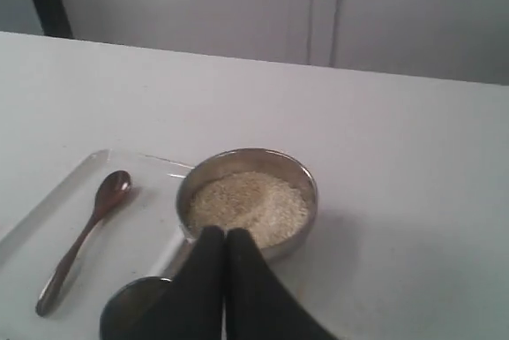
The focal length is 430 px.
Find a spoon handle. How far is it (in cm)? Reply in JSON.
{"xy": [48, 294], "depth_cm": 41.7}
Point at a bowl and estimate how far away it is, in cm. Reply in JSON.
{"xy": [276, 163], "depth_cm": 45.7}
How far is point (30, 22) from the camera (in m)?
1.20
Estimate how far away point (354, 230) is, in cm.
46.7
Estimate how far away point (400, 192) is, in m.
0.50
